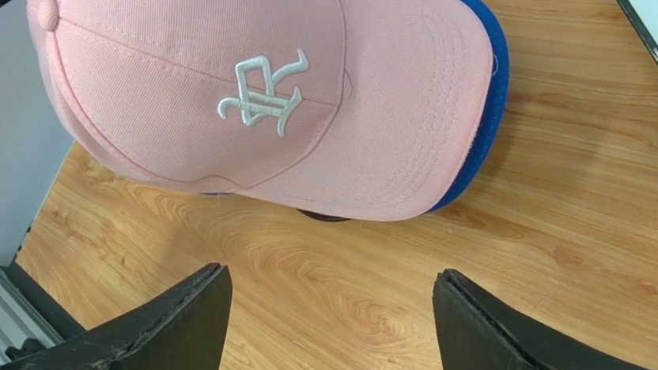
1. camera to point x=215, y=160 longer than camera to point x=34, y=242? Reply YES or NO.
NO
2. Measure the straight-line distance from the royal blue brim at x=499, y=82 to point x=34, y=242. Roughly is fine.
645 mm
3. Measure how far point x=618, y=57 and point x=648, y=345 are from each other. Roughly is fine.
197 mm
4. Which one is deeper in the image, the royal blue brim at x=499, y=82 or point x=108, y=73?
the royal blue brim at x=499, y=82
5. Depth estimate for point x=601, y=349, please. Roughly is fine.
305 mm
